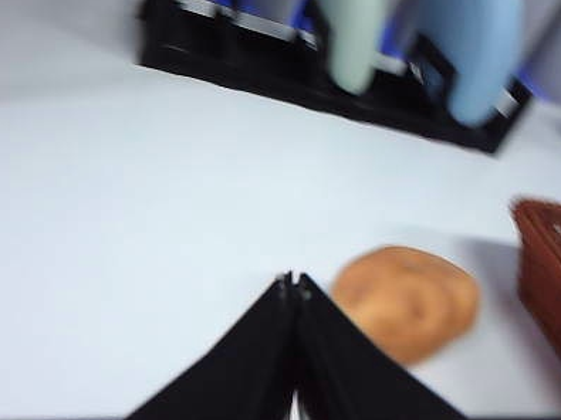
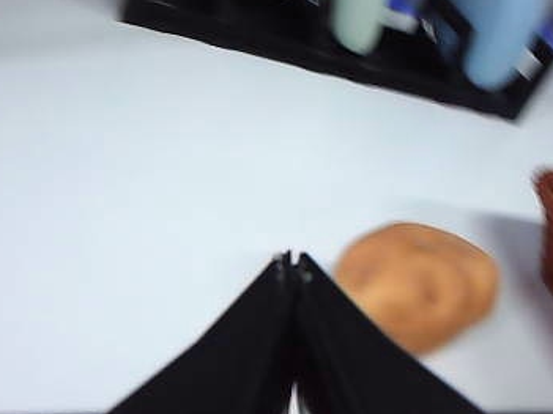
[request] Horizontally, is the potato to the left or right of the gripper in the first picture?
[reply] right
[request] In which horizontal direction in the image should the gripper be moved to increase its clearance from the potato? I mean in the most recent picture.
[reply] left
